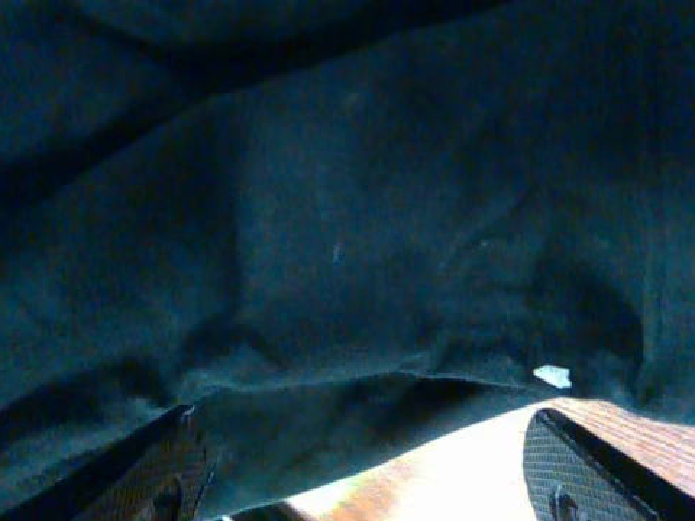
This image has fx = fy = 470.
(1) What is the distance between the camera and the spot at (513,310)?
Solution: Approximately 0.108 metres.
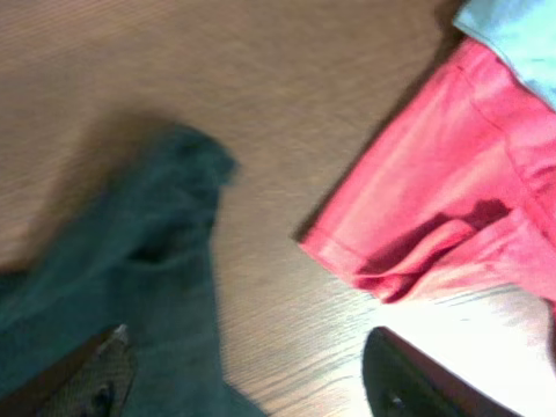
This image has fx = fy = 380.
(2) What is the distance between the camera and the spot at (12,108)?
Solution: Approximately 0.215 metres.
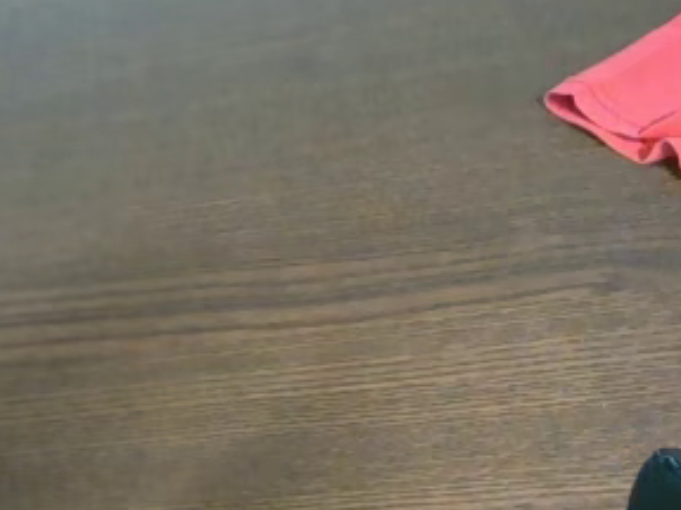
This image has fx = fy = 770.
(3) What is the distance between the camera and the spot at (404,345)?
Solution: Approximately 0.266 metres.
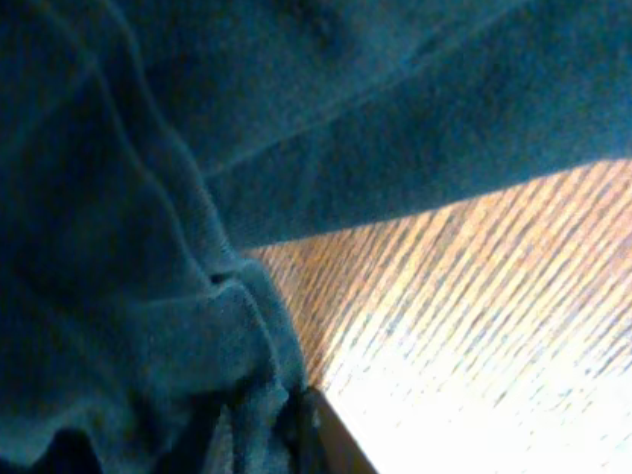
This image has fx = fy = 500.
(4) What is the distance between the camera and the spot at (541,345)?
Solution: Approximately 0.088 metres.
